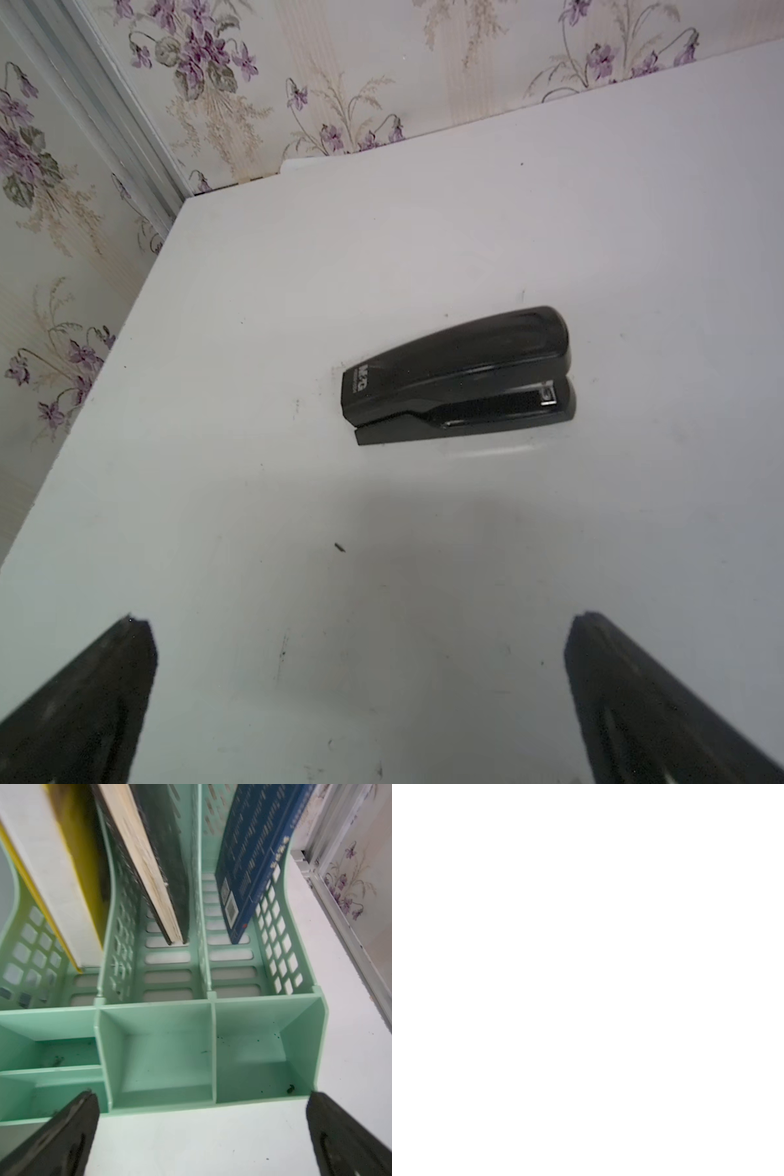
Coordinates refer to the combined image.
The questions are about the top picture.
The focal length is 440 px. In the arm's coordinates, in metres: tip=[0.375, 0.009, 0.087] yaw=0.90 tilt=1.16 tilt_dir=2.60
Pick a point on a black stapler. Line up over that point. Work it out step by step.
Black stapler: pixel (456, 376)
Spot straight below the gripper: (430, 685)
Error right in the picture ≈ 0.028 m
Error up in the picture ≈ 0.098 m
Picture right, in the arm's axes = (cos(yaw), sin(yaw)) = (cos(0.90), sin(0.90)) = (0.622, 0.783)
Picture up, in the arm's axes = (-sin(yaw), cos(yaw)) = (-0.783, 0.622)
Move = error right × picture right + error up × picture up = 0.028 × (0.622, 0.783) + 0.098 × (-0.783, 0.622) = (-0.059, 0.083) m
Target = tip + move = (0.375, 0.009) + (-0.059, 0.083) = (0.316, 0.092) m
Length of the move = √((-0.059)² + 0.083²) = 0.102 m
Lined up already (within 0.02 m)? 0.102 ≥ 0.02, so no
